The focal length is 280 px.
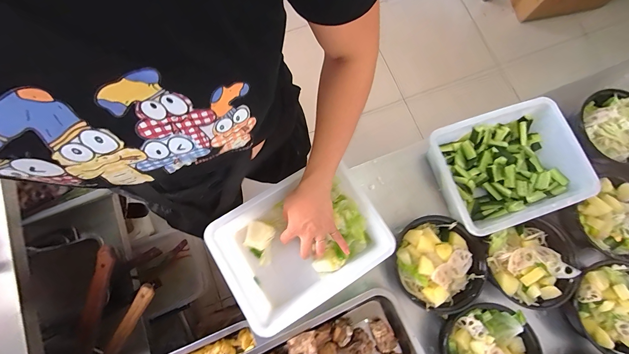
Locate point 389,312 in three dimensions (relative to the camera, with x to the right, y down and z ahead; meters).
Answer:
(0.138, 0.249, 0.517)

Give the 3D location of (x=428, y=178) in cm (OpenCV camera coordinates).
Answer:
(24.2, 0.3, 59.6)

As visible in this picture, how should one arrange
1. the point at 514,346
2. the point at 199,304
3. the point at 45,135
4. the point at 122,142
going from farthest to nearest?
1. the point at 199,304
2. the point at 514,346
3. the point at 122,142
4. the point at 45,135

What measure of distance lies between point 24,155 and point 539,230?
2.413 ft

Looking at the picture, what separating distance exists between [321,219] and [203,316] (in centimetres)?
99.9

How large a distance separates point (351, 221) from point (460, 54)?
178.2 centimetres

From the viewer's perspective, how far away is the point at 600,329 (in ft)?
1.65

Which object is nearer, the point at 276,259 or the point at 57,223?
the point at 276,259

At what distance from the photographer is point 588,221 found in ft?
1.77

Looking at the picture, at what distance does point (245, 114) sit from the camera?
251 millimetres

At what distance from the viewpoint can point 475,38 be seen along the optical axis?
1.68 meters

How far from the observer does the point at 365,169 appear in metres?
0.60

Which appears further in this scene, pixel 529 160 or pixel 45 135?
pixel 529 160

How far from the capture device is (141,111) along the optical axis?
20.3cm

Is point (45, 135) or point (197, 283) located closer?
point (45, 135)

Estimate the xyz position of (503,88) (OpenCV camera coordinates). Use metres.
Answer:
(1.071, -0.500, 1.588)

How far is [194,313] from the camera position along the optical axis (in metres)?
1.18

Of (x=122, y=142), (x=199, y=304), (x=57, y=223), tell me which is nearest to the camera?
(x=122, y=142)

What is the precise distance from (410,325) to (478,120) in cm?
40.3

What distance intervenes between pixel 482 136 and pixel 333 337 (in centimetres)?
48.0

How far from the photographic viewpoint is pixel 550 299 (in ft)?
1.66

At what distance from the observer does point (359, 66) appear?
33.8cm

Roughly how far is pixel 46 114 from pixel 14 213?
606mm
